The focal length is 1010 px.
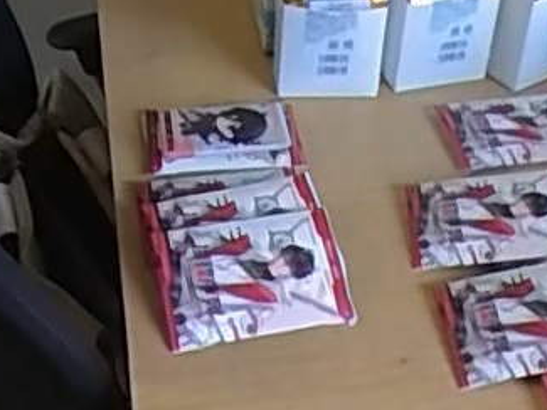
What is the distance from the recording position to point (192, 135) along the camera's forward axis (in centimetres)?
67.9

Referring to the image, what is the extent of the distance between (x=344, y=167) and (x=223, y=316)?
17.4 cm

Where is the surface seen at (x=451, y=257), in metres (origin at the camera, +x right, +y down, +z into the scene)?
(0.108, 0.032, 0.606)

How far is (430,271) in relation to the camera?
603 millimetres

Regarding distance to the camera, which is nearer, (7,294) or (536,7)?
(7,294)

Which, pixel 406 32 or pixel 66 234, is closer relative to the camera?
pixel 406 32

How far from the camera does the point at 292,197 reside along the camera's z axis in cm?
61.1

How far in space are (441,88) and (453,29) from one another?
5.0 cm

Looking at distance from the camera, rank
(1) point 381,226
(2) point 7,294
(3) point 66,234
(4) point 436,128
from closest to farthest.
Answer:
(2) point 7,294 < (1) point 381,226 < (4) point 436,128 < (3) point 66,234

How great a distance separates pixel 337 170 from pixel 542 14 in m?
0.20

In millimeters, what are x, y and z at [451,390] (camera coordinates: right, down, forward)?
(95, 99, 535)

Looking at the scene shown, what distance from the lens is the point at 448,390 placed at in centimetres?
53.4

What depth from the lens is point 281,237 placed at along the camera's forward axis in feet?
1.92

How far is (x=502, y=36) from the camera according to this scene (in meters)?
0.75

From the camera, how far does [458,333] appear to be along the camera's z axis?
555 mm

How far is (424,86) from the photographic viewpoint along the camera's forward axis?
2.496 ft

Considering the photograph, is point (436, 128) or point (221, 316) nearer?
point (221, 316)

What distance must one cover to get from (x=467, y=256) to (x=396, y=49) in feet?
0.63

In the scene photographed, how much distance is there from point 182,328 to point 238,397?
0.172 ft

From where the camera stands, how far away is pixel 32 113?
34.31 inches

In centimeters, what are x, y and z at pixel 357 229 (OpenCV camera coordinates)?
(5.3, 1.5, 63.8)

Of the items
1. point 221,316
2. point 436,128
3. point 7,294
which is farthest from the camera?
point 436,128

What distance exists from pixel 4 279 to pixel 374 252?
0.23 meters
